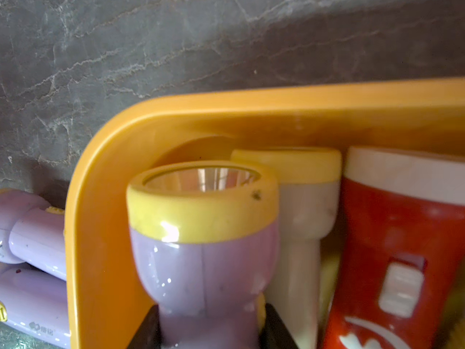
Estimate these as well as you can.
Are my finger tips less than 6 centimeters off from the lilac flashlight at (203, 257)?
Yep

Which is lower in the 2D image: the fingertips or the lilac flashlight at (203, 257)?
The fingertips

